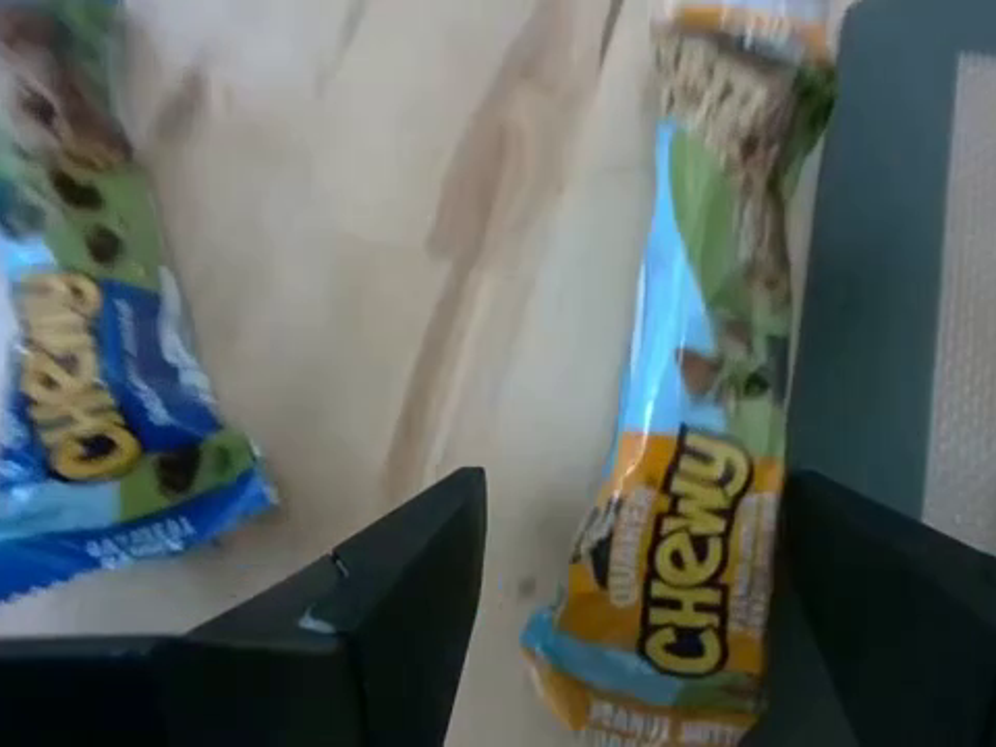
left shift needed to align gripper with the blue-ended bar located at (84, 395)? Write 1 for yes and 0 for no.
1

